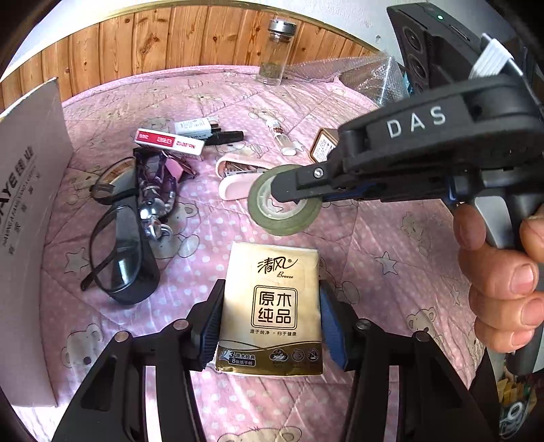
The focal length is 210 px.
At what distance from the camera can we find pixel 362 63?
0.535 metres

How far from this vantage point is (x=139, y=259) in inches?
4.40

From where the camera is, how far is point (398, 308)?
0.505 ft

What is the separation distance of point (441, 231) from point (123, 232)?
0.382 m

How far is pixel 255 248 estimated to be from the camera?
119 millimetres

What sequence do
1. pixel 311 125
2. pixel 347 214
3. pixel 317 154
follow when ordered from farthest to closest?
pixel 311 125
pixel 317 154
pixel 347 214

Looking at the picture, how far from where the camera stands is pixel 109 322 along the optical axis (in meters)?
0.100

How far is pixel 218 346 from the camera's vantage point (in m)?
0.086

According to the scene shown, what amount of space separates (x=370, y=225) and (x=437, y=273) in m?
0.112

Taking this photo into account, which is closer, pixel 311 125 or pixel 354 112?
pixel 311 125

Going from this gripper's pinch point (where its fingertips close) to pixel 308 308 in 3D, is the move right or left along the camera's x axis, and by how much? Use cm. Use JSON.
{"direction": "right", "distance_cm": 1.9}

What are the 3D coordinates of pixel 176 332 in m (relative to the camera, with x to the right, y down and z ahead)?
(-0.038, 0.040, 0.069)

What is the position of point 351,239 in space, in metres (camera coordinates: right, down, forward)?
(0.076, 0.008, 0.189)

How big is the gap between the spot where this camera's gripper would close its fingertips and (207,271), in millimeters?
47

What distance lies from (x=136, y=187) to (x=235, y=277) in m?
0.110

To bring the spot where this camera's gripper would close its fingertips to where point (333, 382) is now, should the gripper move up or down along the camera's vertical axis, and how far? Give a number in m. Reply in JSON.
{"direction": "down", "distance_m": 0.070}

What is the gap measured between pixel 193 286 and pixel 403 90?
96.7 centimetres

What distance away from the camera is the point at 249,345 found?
0.286 feet

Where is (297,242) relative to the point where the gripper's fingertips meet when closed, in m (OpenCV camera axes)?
(0.021, -0.025, 0.042)

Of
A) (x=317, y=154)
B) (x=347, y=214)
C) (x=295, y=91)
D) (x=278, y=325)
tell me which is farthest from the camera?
(x=295, y=91)

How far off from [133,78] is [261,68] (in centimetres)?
33.6

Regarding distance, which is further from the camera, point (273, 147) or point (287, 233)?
point (273, 147)

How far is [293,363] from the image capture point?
0.084m

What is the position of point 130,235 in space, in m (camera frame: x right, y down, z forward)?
(-0.096, 0.003, 0.119)

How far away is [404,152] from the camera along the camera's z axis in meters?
0.048

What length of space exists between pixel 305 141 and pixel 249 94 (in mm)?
194
